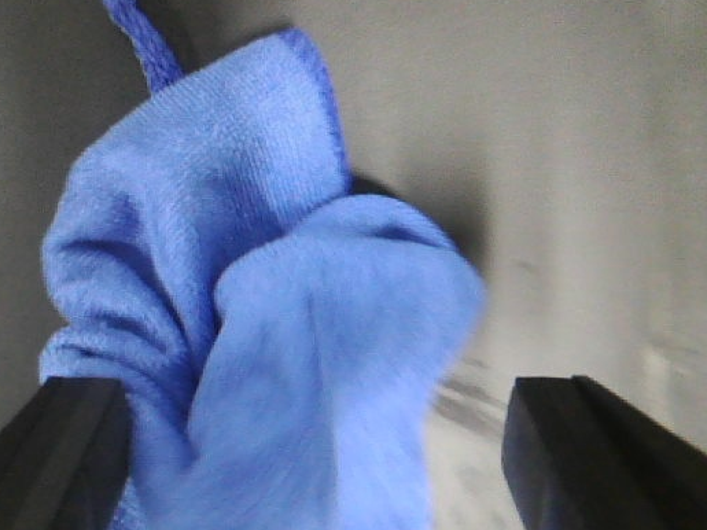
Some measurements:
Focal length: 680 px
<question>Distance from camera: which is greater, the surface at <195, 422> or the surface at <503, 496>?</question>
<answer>The surface at <503, 496></answer>
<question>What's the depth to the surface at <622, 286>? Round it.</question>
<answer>0.18 metres</answer>
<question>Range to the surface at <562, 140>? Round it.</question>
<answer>0.17 metres</answer>
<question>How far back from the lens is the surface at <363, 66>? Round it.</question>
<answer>0.16 metres</answer>
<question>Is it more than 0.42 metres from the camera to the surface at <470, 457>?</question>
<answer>No</answer>
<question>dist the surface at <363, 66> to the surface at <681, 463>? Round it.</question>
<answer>0.11 metres</answer>
